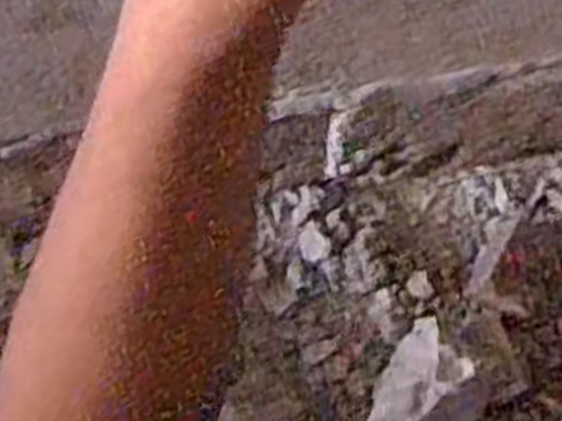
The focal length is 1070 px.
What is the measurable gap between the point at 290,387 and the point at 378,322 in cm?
8.6

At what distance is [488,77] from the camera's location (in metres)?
0.70

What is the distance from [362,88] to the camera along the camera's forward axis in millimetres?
676

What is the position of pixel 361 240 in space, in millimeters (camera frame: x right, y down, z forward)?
(60, 22, 799)

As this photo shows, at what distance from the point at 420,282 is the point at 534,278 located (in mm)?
83

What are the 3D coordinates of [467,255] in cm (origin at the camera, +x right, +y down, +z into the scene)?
(14.1, 3.4, 80.2)

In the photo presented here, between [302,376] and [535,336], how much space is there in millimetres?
169

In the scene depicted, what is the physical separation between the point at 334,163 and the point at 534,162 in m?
0.16

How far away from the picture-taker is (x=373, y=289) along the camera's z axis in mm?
787

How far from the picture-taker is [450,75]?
2.262 feet

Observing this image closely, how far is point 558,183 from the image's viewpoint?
0.81 meters

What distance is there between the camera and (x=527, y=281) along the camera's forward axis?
2.532ft

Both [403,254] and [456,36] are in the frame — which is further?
[403,254]

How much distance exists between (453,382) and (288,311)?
134 mm

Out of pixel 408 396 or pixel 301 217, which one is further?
pixel 301 217

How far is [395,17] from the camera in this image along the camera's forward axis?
2.025 ft

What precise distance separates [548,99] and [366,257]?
6.90 inches

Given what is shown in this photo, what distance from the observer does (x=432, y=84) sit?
692mm

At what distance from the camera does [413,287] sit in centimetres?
79.2

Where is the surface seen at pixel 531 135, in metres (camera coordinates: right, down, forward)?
(0.186, -0.056, 0.788)
